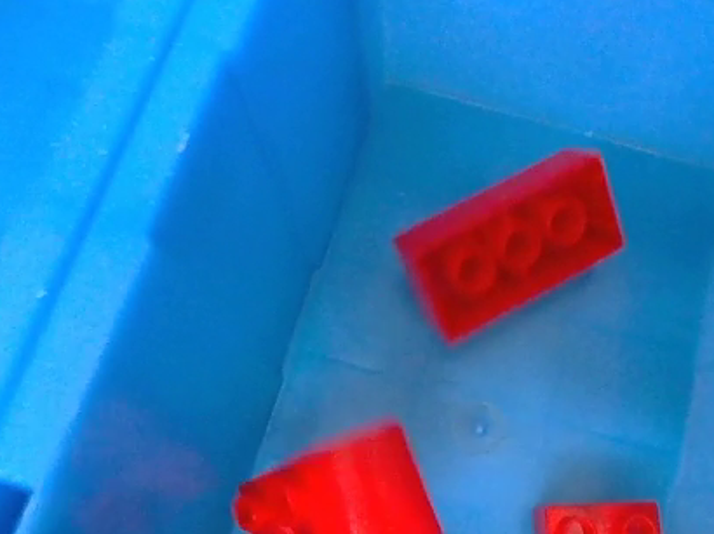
* **the red lego @ column 500, row 247 distance to camera:** 7 in
